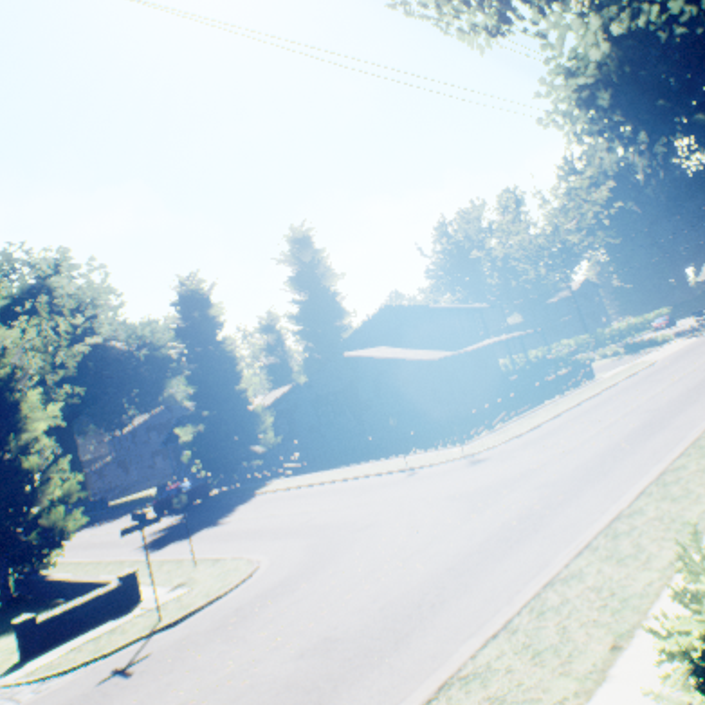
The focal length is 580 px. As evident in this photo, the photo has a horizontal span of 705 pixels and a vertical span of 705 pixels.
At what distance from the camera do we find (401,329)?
162 feet

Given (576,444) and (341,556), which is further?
(576,444)

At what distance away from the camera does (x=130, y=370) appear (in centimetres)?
7132

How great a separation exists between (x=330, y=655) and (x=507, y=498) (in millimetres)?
7315

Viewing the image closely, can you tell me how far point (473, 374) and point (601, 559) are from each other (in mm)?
38652

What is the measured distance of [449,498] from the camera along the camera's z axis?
17981 mm

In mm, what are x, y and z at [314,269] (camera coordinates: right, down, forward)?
(-4282, -10323, 69240)

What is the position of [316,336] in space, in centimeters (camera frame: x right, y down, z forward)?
(-392, -233, 6871)

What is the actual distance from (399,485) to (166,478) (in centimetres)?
6729

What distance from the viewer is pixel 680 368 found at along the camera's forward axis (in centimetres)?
2978

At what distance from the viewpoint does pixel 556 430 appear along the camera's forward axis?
23.8 m

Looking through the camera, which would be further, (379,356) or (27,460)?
(379,356)

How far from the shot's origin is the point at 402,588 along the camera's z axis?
1188 centimetres

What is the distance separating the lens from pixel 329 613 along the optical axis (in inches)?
469

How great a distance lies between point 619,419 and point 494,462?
508cm

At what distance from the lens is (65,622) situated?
16.6 m

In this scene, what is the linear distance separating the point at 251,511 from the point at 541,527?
19006 millimetres

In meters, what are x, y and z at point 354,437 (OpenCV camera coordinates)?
(0.34, 5.46, 40.66)

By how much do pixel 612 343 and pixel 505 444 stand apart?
173ft

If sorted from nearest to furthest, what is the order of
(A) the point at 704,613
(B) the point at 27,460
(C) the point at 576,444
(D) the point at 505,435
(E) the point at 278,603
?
(A) the point at 704,613, (E) the point at 278,603, (C) the point at 576,444, (B) the point at 27,460, (D) the point at 505,435

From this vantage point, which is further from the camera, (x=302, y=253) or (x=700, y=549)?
(x=302, y=253)

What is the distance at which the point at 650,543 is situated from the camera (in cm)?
963

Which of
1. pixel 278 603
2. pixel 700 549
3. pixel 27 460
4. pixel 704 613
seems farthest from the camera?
pixel 27 460
